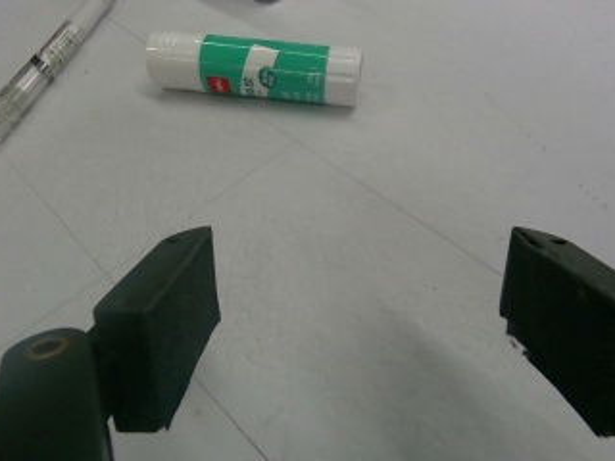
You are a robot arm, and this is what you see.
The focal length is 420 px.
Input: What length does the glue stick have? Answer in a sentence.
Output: The estimate for the length of the glue stick is 95 millimeters.
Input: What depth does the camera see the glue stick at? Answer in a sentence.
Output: Judging by eye, the glue stick is 181 millimeters from the camera.
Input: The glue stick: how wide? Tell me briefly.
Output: Width-wise, the glue stick comes in at 24 millimeters.
